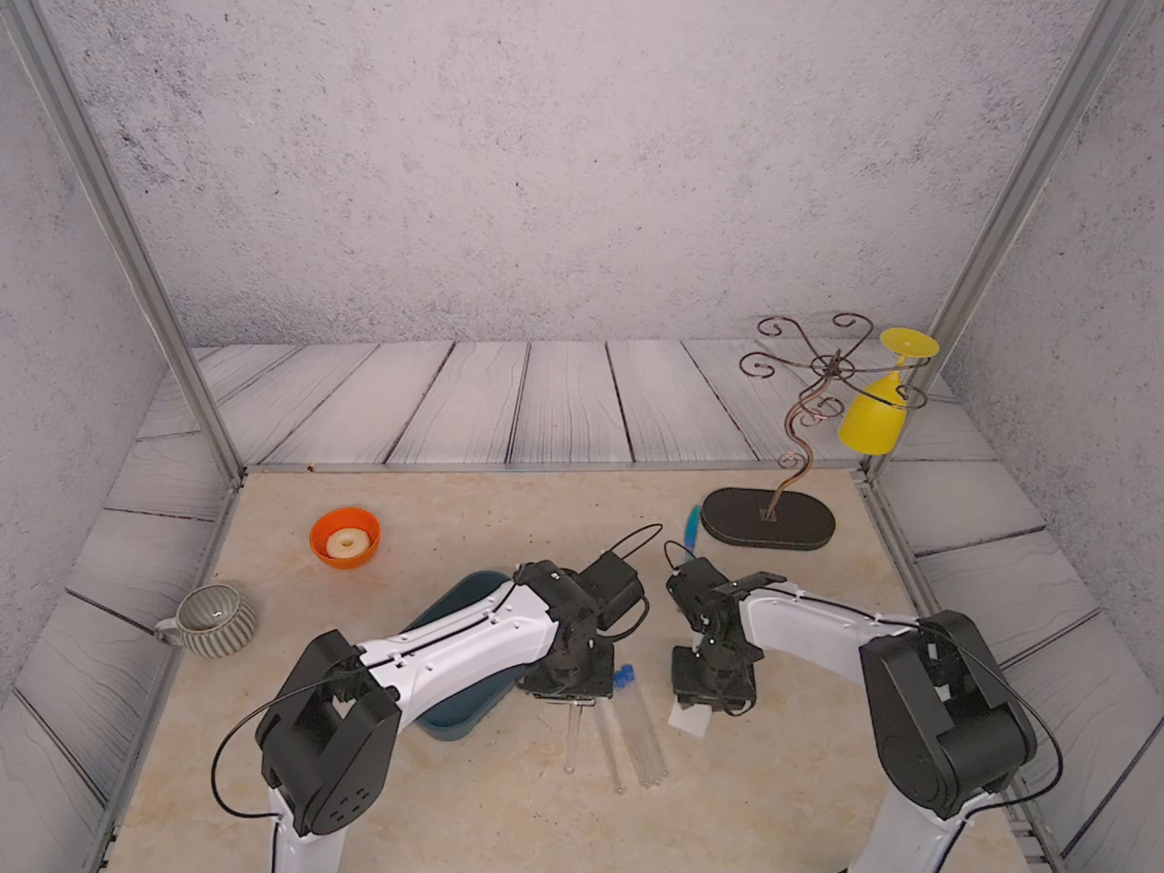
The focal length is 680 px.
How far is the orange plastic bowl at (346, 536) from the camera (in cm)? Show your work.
Edge pixels: (321, 561), (370, 512)
Physical size ≈ 10.8 cm
Size in pixels = sqrt((370 - 321)^2 + (561 - 512)^2) = 69 px
Distance = focal length * physical size / size in pixels = 680 * 10.8 / 69 = 106.4 cm
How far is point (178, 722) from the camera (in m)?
0.925
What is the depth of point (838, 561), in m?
1.098
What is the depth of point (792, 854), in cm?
81.6
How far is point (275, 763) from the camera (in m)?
0.508
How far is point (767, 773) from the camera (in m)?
0.883
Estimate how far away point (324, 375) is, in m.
1.130
